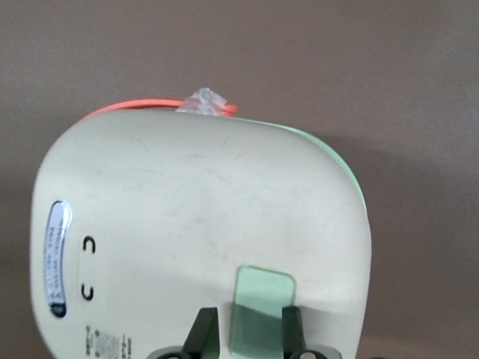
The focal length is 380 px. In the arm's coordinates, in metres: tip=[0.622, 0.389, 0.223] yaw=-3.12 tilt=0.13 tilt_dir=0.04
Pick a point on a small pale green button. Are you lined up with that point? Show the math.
Small pale green button: pixel (264, 291)
Spot straight below the gripper: (255, 312)
Offset right in the image ≈ 0.004 m
Offset up in the image ≈ 0.009 m
Image right, in the arm's axes = (cos(yaw), sin(yaw)) = (cos(-3.12), sin(-3.12)) = (-1.000, -0.022)
Image up, in the arm's axes = (-sin(yaw), cos(yaw)) = (0.022, -1.000)
Move = offset right × image right + offset up × image up = 0.004 × (-1.000, -0.022) + 0.009 × (0.022, -1.000) = (-0.004, -0.009) m
Goal = tip + move = (0.622, 0.389) + (-0.004, -0.009) = (0.618, 0.380) m
Length of the move = √((-0.004)² + (-0.009)²) = 0.010 m
Lined up (within 0.02 m)? 0.010 < 0.02, so yes
